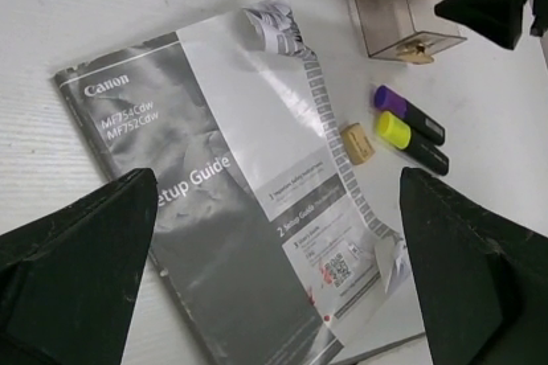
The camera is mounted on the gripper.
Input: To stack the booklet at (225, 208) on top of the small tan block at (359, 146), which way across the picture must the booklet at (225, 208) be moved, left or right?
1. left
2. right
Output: 2
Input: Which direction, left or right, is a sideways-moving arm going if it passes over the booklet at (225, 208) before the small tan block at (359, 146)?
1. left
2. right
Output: 2
